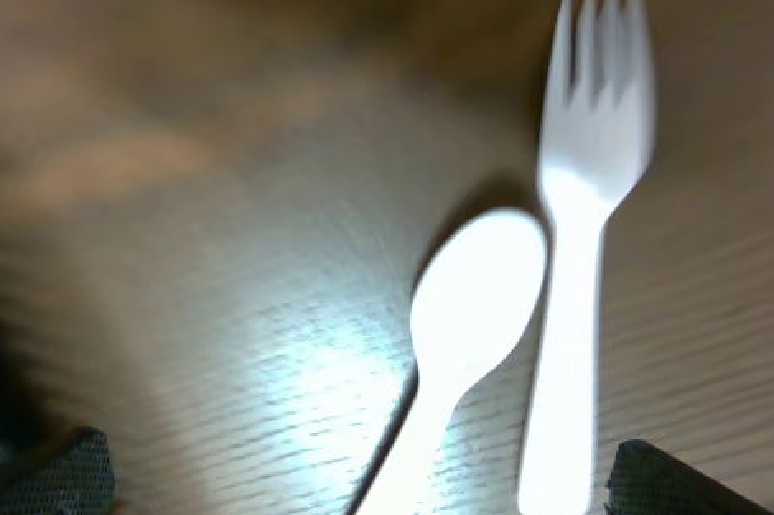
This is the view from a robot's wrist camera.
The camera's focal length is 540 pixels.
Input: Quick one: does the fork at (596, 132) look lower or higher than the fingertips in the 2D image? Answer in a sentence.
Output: The fork at (596, 132) is higher in the 2D image.
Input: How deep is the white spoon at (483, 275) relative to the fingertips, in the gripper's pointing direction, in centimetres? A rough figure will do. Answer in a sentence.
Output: The axial distance from the jaws to the white spoon at (483, 275) is 7cm.
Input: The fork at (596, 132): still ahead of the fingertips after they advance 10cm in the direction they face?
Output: no
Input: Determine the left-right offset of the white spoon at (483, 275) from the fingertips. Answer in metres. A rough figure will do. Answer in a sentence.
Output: Laterally, the white spoon at (483, 275) lies away from the gripper tips by 0.04m right.
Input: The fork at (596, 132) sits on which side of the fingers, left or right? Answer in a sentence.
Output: With the gripper as reference, the fork at (596, 132) sits to the right.
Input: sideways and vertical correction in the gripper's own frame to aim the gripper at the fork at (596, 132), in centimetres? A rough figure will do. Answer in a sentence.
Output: To center the fork at (596, 132) on the tool axis, the gripper moves 6cm right and 5cm up.
